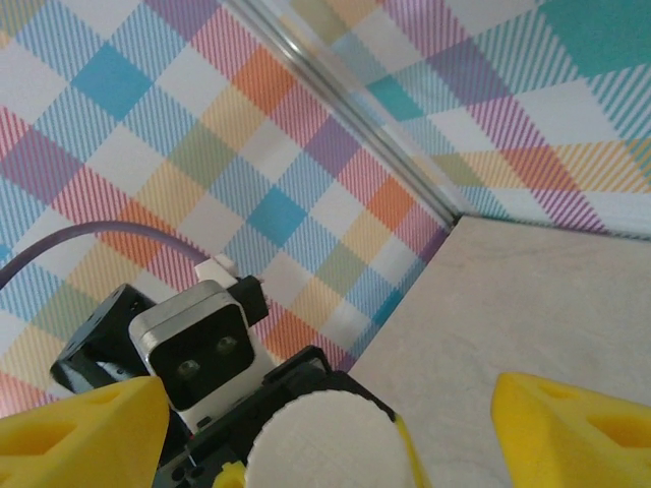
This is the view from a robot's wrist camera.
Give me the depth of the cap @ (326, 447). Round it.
The depth is 10cm.
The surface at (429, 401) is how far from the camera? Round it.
Depth: 61cm.
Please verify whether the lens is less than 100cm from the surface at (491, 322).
Yes.
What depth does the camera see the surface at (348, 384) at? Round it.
19cm from the camera.
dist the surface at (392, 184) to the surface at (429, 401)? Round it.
The distance is about 43cm.
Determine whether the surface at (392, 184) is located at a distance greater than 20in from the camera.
Yes.
